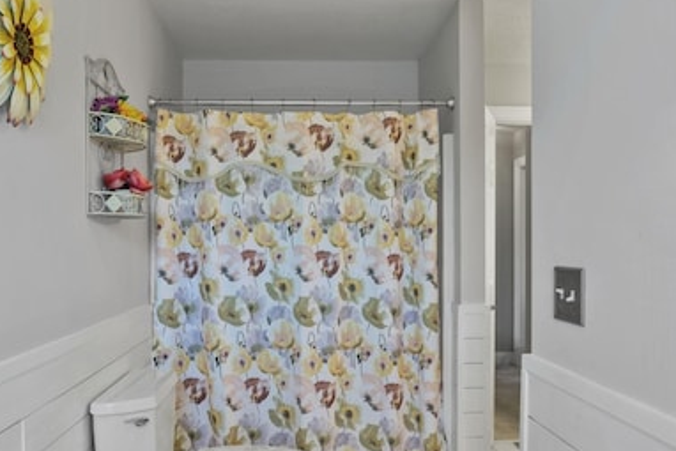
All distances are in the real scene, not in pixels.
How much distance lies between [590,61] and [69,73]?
4.39 feet

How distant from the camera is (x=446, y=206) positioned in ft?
10.0

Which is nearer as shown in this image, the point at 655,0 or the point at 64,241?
the point at 655,0

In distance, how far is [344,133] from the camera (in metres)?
2.89

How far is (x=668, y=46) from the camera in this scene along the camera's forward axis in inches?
41.5

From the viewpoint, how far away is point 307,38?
3489mm

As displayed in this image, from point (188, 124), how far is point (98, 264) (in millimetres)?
961

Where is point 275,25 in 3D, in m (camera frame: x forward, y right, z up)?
(3.29, -0.33, 1.02)

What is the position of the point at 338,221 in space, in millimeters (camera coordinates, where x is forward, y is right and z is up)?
(2888, 0, 13)

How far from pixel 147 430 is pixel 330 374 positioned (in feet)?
3.53

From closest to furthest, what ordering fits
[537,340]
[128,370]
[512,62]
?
[537,340], [128,370], [512,62]

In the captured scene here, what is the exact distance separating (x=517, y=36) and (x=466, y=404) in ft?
6.41

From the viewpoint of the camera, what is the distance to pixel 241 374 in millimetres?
2833

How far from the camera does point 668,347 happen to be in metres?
1.04

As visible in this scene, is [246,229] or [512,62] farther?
[512,62]

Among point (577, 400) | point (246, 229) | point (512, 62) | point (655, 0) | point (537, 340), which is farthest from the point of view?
point (512, 62)

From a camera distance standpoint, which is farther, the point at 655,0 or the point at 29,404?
the point at 29,404

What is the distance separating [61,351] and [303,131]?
60.7 inches

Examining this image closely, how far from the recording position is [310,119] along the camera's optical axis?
113 inches

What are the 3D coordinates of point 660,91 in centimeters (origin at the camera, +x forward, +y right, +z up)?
(107, 52, 21)

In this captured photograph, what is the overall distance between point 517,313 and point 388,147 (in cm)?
379

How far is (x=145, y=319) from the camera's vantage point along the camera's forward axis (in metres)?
2.67

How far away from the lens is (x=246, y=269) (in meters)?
2.84
